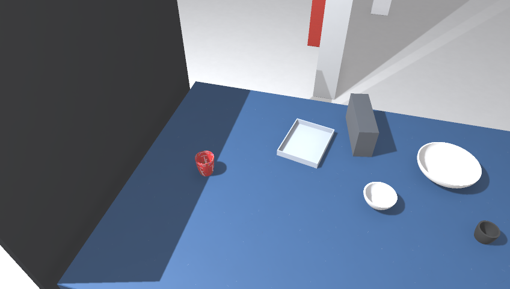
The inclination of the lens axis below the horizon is 44°.
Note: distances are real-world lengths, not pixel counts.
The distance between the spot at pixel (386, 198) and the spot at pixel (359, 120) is 9.7 inches.
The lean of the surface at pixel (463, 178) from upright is 56°.
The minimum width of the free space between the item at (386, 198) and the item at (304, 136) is 6.1 inches.
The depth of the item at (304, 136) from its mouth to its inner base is 0.7 inches.
